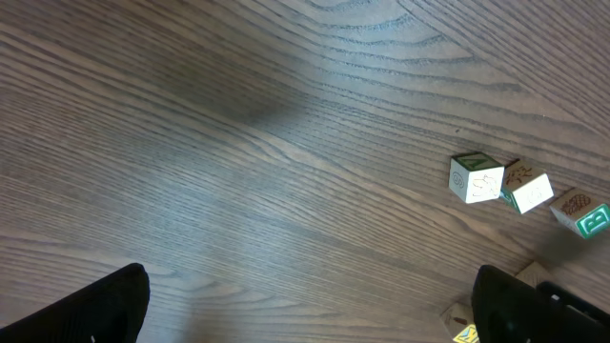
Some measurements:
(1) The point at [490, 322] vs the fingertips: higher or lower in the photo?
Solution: lower
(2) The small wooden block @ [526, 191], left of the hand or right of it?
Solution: right
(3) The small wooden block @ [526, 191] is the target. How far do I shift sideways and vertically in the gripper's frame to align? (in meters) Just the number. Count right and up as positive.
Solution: 0.187, -0.057
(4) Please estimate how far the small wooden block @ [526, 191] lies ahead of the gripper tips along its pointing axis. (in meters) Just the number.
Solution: 0.156
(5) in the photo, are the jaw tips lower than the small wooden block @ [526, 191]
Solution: yes
